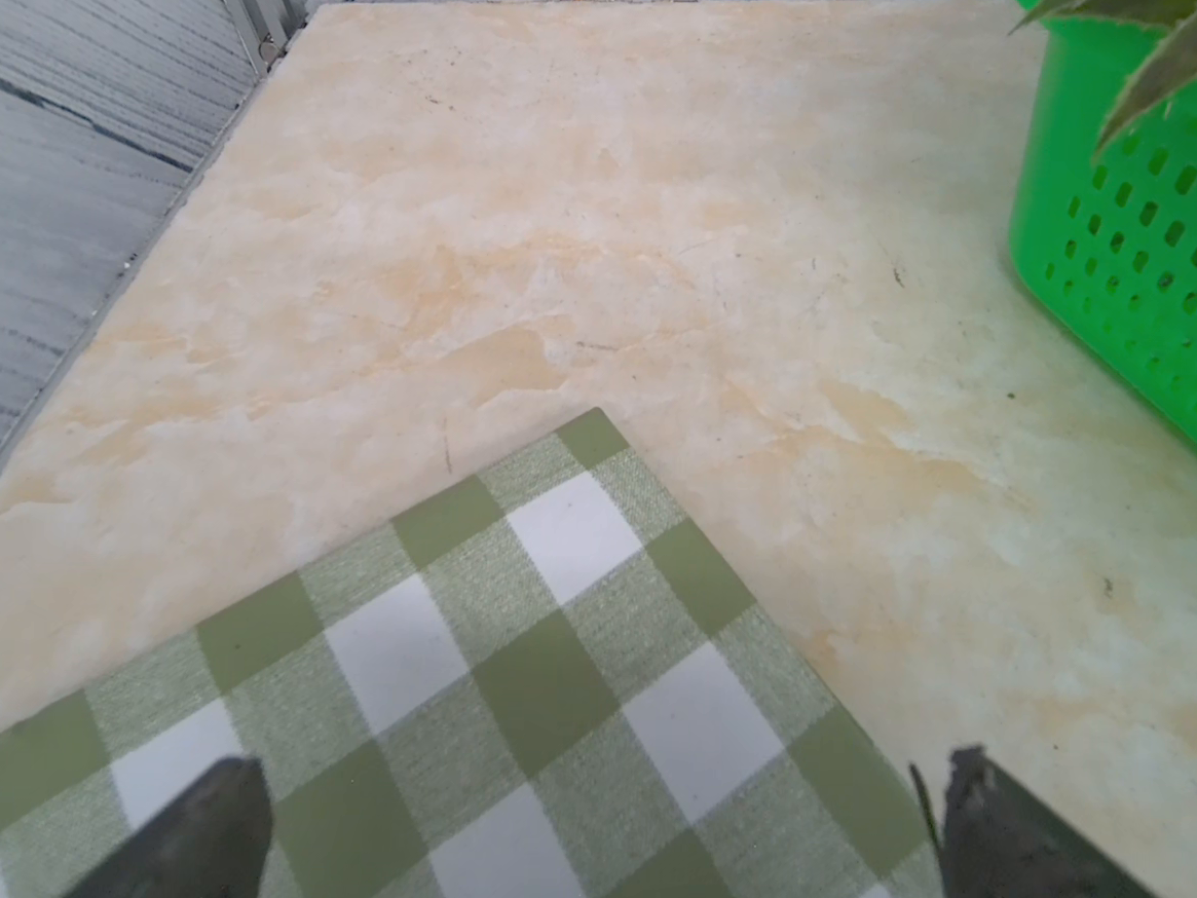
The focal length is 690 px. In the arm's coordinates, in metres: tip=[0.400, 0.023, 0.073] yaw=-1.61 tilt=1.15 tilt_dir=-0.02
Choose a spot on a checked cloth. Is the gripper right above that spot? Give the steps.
Checked cloth: at (529, 672)
Spot straight below the gripper: (596, 836)
Gap right in the image ≈ -0.014 m
Gap up in the image ≈ 0.029 m
Image right, in the arm's axes = (cos(yaw), sin(yaw)) = (cos(-1.61), sin(-1.61)) = (-0.039, -0.999)
Image up, in the arm's axes = (-sin(yaw), cos(yaw)) = (0.999, -0.039)
Move = gap right × image right + gap up × image up = -0.014 × (-0.039, -0.999) + 0.029 × (0.999, -0.039) = (0.030, 0.013) m
New position = tip + move = (0.400, 0.023) + (0.030, 0.013) = (0.430, 0.036) m
Length of the move = √(0.030² + 0.013²) = 0.033 m
Lined up (within 0.02 m)? 0.033 ≥ 0.02, so no
